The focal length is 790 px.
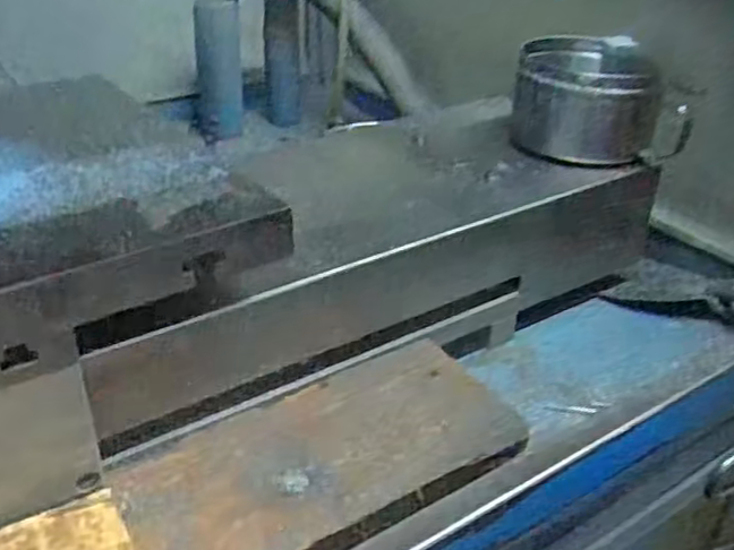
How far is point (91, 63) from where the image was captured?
106.4cm

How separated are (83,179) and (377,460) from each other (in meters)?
0.265

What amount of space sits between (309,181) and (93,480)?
13.14 inches

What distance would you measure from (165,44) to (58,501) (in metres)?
0.823

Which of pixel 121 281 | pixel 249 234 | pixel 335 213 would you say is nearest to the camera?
pixel 121 281

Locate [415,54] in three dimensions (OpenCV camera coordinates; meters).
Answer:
(0.072, -0.331, 1.181)

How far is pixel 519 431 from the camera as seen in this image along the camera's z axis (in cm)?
57.3

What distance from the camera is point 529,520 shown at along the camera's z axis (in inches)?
21.18

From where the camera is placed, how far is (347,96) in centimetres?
108.6

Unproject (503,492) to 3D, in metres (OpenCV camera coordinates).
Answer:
(0.085, 0.136, 0.490)

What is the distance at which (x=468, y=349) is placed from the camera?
2.284ft

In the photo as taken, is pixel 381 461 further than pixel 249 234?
Yes

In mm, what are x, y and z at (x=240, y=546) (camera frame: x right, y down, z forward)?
(-73, 157, 456)

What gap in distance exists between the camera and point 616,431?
1.783 feet

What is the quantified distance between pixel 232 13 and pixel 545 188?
1.846 ft

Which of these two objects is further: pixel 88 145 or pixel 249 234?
pixel 88 145

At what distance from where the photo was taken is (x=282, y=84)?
115.0 centimetres

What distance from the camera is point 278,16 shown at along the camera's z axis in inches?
43.78

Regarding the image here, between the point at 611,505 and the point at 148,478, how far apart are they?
0.346 m

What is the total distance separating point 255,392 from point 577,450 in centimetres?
22.5

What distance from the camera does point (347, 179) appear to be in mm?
714

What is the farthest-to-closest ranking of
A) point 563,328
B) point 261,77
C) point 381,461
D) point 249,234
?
point 261,77 → point 563,328 → point 381,461 → point 249,234

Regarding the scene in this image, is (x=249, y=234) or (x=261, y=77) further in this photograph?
(x=261, y=77)
